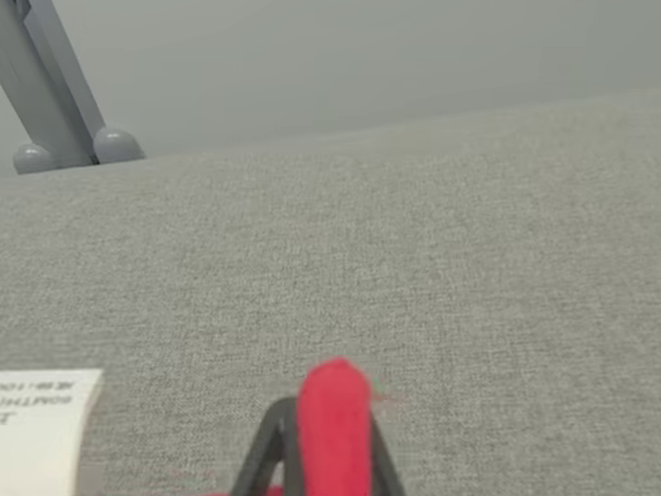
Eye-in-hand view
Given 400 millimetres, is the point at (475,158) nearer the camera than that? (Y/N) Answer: Y
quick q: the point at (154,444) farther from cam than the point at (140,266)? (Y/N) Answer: N
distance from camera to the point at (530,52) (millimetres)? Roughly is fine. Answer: ~562 millimetres
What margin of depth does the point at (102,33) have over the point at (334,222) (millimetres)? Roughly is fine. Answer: ~307 millimetres
